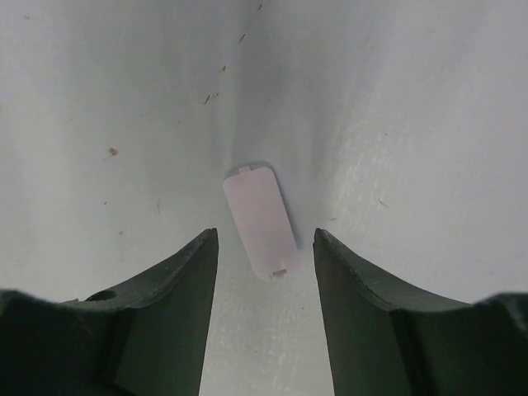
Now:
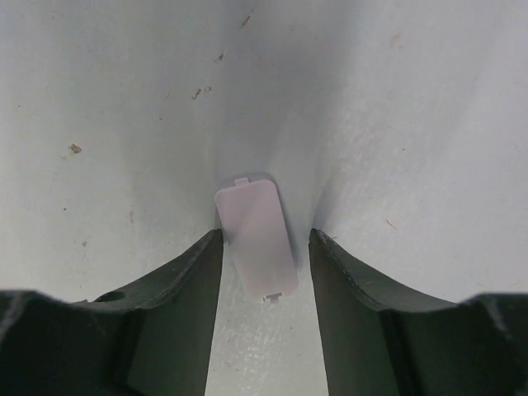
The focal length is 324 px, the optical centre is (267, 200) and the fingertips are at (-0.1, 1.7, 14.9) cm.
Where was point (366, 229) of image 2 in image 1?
[362, 210]
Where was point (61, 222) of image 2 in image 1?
[102, 214]
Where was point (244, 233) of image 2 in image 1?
[250, 217]
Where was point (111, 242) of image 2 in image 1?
[143, 231]
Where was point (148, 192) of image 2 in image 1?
[171, 184]
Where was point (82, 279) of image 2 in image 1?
[119, 265]
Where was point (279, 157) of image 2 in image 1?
[277, 147]
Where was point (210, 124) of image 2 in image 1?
[218, 123]
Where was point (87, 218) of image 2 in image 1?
[123, 210]
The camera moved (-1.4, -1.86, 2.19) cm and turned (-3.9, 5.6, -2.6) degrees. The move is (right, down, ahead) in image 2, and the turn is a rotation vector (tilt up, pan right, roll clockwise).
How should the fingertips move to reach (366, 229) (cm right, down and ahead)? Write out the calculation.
Match in image 1: (362, 210)
Lens distortion: small
Without the rotation = (362, 210) rotated by (3.9, -5.6, 2.6) degrees = (328, 191)
Disparity in x = 328 - 366 = -38 px
Pixels from centre = 328 - 267 = 61 px
Depth = (focal length * move right - pixels from centre * move ahead) / disparity = (324 * (-1.4) - 61 * 2.19) / (-38) = (-453.6 - 133.59) / (-38) = -587.19 / (-38) = 15.5 cm
Right of the camera = (x - centre x) * depth / focal length = (366 - 267) * 15.5 / 324 = 4.7 cm
Down from the camera = (y - centre y) * depth / focal length = (229 - 200) * 15.5 / 324 = 1.4 cm
From the fingertips = (right, down, depth) - fingertips = (4.7, 1.4, 15.5) - (-0.1, 1.7, 14.9) = (4.8, -0.3, 0.6) cm
Between the fingers? maybe
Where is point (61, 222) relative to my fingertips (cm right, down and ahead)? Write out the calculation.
Match in image 1: (102, 214)
Lens distortion: small
Without the rotation = (102, 214) rotated by (3.9, -5.6, 2.6) degrees = (60, 183)
Disparity in y = 183 - 222 = -39 px
Pixels from centre = 183 - 200 = -17 px
Depth = (focal length * move down - pixels from centre * move ahead) / disparity = (324 * (-1.86) - (-17) * 2.19) / (-39) = (-602.64 - (-37.23)) / (-39) = -565.41 / (-39) = 14.5 cm
Right of the camera ≈ -9.4 cm
Down from the camera ≈ 1.0 cm
From the fingertips = (right, down, depth) - fingertips = (-9.4, 1.0, 14.5) - (-0.1, 1.7, 14.9) = (-9.3, -0.7, -0.4) cm
Between the fingers? no
